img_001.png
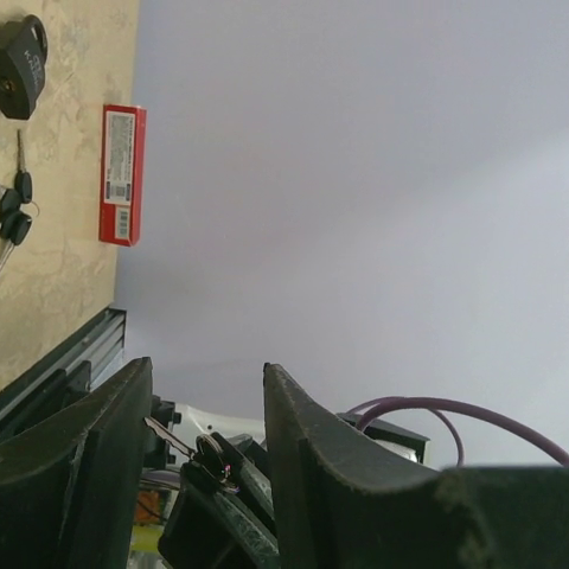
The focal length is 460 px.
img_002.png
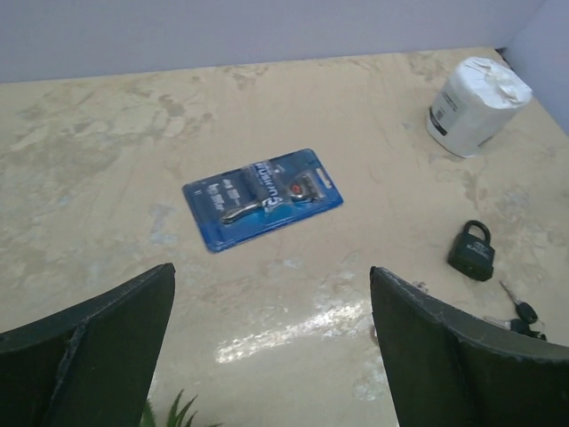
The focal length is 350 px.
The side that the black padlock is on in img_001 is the left.
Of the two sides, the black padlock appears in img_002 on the right.
